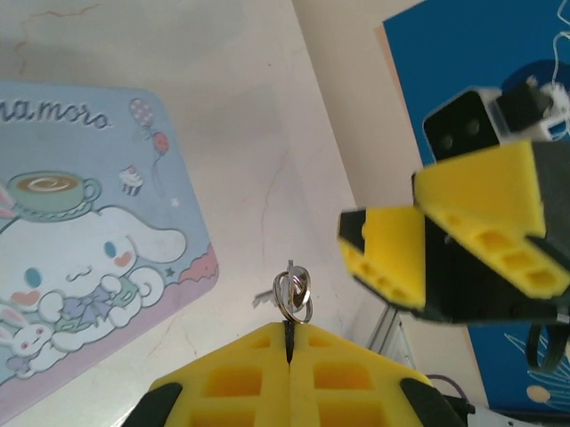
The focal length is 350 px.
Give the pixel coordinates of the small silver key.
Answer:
(290,294)

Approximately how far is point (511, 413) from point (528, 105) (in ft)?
2.23

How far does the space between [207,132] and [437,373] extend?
2.287 feet

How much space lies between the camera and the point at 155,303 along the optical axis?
18.5 centimetres

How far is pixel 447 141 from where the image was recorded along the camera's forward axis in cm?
20.9

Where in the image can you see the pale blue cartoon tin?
(80, 240)

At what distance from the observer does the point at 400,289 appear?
0.18m

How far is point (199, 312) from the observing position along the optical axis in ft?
0.99

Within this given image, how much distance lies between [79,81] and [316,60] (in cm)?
49.6

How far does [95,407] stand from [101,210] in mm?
137

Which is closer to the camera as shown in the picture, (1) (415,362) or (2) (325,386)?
(2) (325,386)

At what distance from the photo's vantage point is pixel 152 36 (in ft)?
1.06

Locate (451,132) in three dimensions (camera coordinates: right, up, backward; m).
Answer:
(0.099, 0.047, -0.207)

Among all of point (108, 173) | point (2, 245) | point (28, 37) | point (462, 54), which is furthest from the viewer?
point (462, 54)

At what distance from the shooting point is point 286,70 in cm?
53.7

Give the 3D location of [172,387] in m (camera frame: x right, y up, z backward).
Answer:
(-0.020, -0.031, -0.061)

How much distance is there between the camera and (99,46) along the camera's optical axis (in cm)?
27.4

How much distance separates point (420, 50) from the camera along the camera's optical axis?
0.58 meters

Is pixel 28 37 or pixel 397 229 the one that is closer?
pixel 397 229
